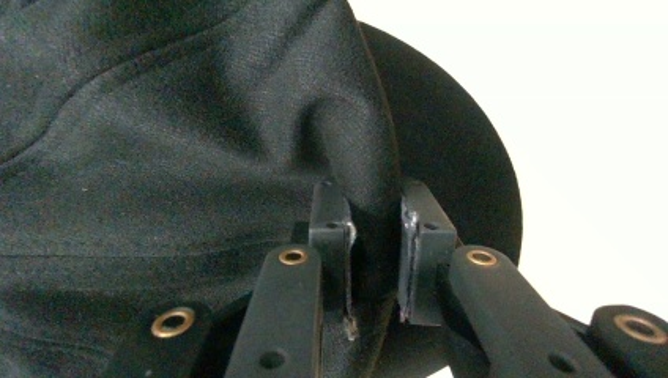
> What's the distance from my viewpoint to the point at x=517, y=77 in cm? No need to be exact. Leave out the unit.
33
> What's the distance from my viewpoint to the point at x=564, y=241 in cm? No need to be exact. Leave out the unit.
32
> What's the distance from my viewpoint to the point at x=517, y=306 in cm? No need to be exact. Leave out the unit.
6
> What's the distance from my viewpoint to the point at x=545, y=183 in cm? No need to be exact. Leave out the unit.
32
> What's the distance from my viewpoint to the point at x=552, y=170 in cm? No need to be exact. Leave out the unit.
32
